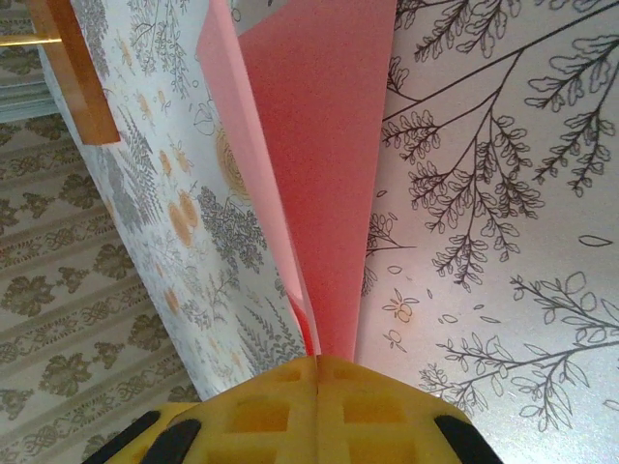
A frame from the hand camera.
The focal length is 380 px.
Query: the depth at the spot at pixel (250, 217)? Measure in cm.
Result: 20.5
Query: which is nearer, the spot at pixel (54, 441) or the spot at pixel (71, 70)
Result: spot at pixel (71, 70)
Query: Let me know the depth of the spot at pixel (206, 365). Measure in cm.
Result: 46.5
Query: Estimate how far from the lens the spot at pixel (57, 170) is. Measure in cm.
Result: 66.7
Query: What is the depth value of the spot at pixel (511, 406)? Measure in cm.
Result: 11.2
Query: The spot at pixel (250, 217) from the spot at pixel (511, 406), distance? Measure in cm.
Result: 14.5
